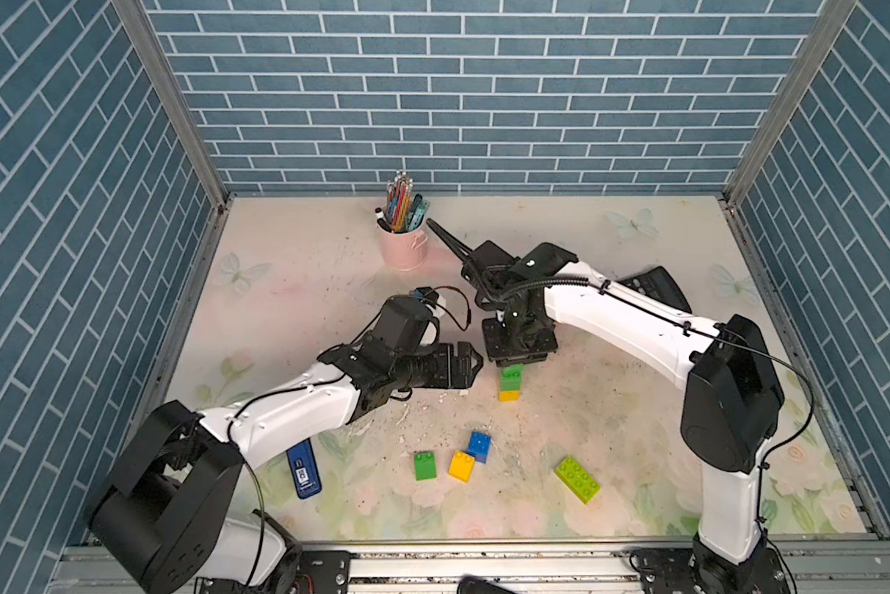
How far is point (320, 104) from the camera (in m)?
1.088
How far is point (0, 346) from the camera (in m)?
0.664
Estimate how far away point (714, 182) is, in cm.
125.7
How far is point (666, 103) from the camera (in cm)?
108.7
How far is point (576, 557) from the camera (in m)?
0.790
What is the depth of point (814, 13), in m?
0.953
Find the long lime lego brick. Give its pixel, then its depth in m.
(585, 489), 0.817 m
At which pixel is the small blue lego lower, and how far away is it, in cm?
(479, 445), 83.8 cm
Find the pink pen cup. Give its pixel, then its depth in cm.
(404, 251), 105.5 cm
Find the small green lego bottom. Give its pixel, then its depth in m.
(426, 463), 0.838 m
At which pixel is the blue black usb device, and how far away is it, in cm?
(307, 474), 81.5 cm
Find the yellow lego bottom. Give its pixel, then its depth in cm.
(461, 467), 83.8 cm
